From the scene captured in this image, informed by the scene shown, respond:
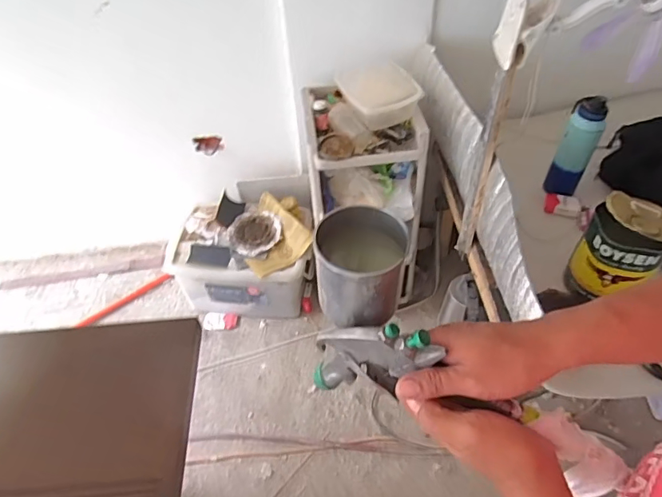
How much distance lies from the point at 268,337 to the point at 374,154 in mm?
775

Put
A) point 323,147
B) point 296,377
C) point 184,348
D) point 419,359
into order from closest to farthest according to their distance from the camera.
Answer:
1. point 419,359
2. point 184,348
3. point 323,147
4. point 296,377

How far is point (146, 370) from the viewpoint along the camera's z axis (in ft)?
3.031

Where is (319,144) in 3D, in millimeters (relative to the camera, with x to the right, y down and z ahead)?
(-32, -283, 1343)

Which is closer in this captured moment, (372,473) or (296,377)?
(372,473)

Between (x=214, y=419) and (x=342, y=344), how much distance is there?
1.265 metres

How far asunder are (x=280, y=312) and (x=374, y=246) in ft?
4.481

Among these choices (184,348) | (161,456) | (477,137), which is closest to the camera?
(161,456)

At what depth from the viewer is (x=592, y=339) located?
371 mm

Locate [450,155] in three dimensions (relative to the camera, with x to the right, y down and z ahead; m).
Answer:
(0.335, -0.261, 1.387)

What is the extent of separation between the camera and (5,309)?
1.875 meters

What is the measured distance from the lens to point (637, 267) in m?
1.018

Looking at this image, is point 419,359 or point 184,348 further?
point 184,348

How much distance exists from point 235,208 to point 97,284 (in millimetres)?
616

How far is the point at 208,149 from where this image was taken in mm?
1724

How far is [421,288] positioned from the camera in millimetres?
1846

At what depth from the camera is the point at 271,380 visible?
1.639 m

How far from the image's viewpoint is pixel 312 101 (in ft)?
4.556

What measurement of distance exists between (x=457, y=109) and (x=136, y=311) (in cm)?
131.7

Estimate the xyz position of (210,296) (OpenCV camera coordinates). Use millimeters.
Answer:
(-412, 162, 1694)

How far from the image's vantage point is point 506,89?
0.973 metres

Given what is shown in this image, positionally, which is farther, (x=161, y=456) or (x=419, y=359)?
(x=161, y=456)

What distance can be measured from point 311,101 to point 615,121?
1175mm
